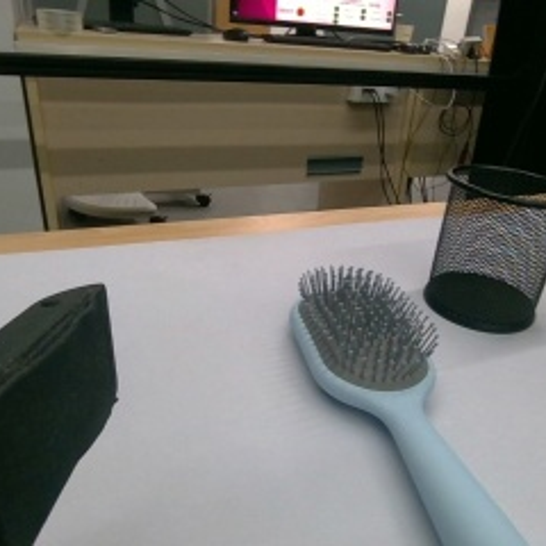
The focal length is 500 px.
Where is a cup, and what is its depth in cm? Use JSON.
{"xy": [510, 205], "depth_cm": 30.9}
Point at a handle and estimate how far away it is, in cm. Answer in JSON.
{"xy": [467, 517], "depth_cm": 18.6}
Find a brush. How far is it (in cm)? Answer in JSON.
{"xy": [365, 333], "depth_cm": 28.8}
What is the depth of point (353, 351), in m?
0.274
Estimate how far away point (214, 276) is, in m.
0.394
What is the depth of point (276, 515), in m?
0.206
